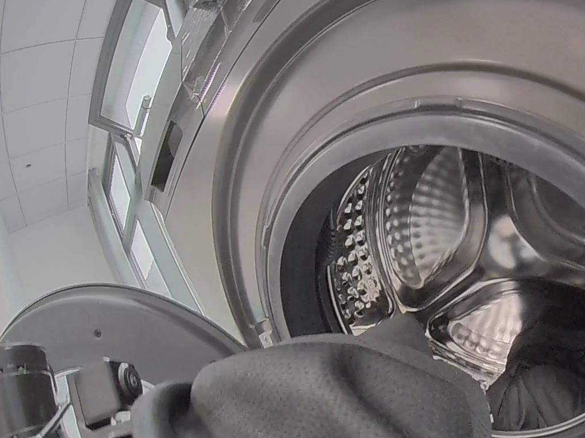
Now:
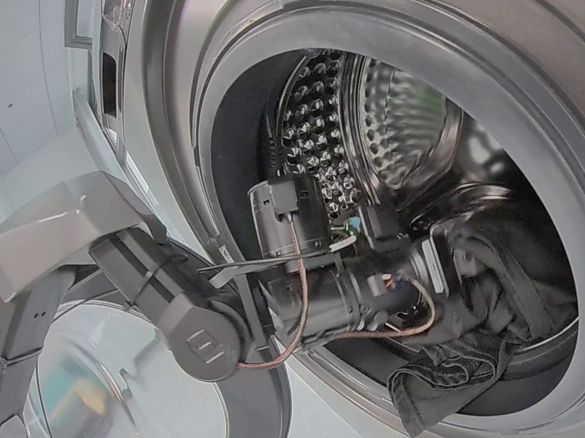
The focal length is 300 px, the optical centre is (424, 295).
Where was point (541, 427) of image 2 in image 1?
out of view
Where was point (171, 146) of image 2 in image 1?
[225, 226]
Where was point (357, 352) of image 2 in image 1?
out of view
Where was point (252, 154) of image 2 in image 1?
[311, 242]
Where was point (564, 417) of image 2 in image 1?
out of view
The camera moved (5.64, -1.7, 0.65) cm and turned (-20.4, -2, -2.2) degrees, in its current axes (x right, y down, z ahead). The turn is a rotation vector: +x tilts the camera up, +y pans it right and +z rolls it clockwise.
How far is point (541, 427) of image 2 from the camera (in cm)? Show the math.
Match in image 1: out of view, so can't triangulate
Depth ≈ 19.0 cm
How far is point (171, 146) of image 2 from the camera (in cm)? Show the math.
Match in image 1: (225, 226)
Lens distortion: too large to triangulate
Depth ≈ 20.3 cm
